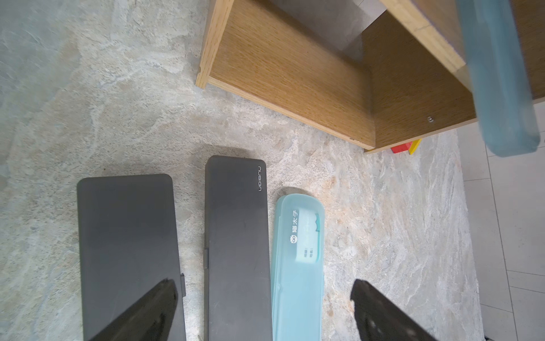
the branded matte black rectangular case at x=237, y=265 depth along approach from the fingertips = 7.5 cm
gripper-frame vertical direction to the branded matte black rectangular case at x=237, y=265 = down
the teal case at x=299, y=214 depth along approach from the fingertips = 13.9 cm
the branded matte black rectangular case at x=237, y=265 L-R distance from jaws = left by 2.9 cm
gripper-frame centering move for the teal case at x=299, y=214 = right by 4.5 cm; down by 6.4 cm
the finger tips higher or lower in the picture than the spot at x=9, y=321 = higher
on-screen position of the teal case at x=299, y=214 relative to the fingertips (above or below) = above
